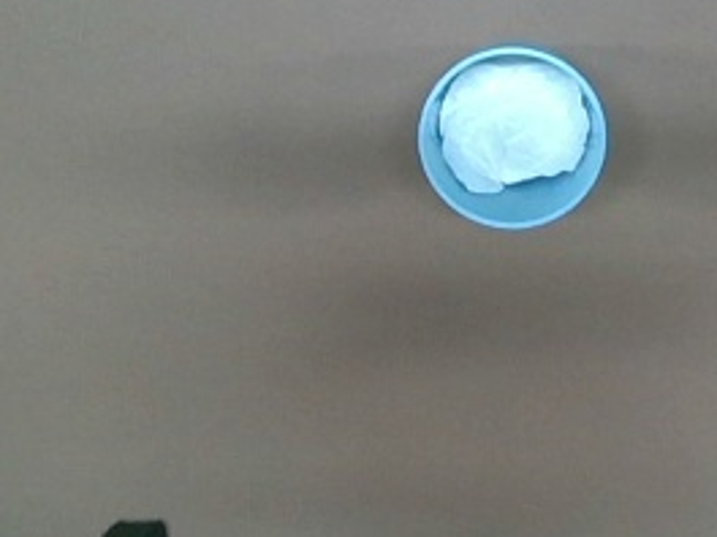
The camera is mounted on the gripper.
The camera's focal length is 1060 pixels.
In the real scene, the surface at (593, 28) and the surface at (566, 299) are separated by 14.9 centimeters, point to point.
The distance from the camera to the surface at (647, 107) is 52.9 centimeters.
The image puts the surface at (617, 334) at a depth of 57.4 centimeters.
